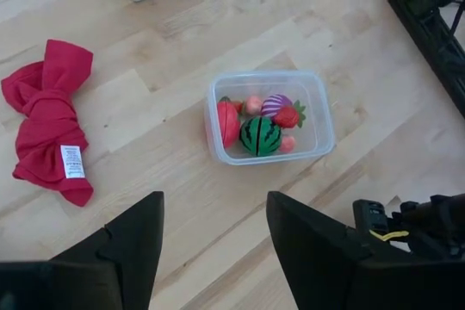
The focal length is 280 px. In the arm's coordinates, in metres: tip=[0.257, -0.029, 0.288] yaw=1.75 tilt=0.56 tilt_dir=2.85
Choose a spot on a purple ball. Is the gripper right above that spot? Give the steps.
Purple ball: pixel (276, 103)
Where the gripper would land: (143, 200)
Offset right in the image ≈ 0.193 m
Offset up in the image ≈ 0.145 m
Image right, in the arm's axes = (cos(yaw), sin(yaw)) = (cos(1.75), sin(1.75)) = (-0.178, 0.984)
Image up, in the arm's axes = (-sin(yaw), cos(yaw)) = (-0.984, -0.178)
Move = offset right × image right + offset up × image up = 0.193 × (-0.178, 0.984) + 0.145 × (-0.984, -0.178) = (-0.177, 0.164) m
New position = tip + move = (0.257, -0.029) + (-0.177, 0.164) = (0.080, 0.135) m
Distance to move = √((-0.177)² + 0.164²) = 0.241 m
Lined up (within 0.02 m)? 0.241 ≥ 0.02, so no
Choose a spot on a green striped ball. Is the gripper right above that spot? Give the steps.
Green striped ball: pixel (259, 136)
Where the gripper would land: (143, 200)
Offset right in the image ≈ 0.152 m
Offset up in the image ≈ 0.088 m
Image right, in the arm's axes = (cos(yaw), sin(yaw)) = (cos(1.75), sin(1.75)) = (-0.178, 0.984)
Image up, in the arm's axes = (-sin(yaw), cos(yaw)) = (-0.984, -0.178)
Move = offset right × image right + offset up × image up = 0.152 × (-0.178, 0.984) + 0.088 × (-0.984, -0.178) = (-0.114, 0.134) m
New position = tip + move = (0.257, -0.029) + (-0.114, 0.134) = (0.143, 0.105) m
Distance to move = √((-0.114)² + 0.134²) = 0.176 m
Lined up (within 0.02 m)? 0.176 ≥ 0.02, so no
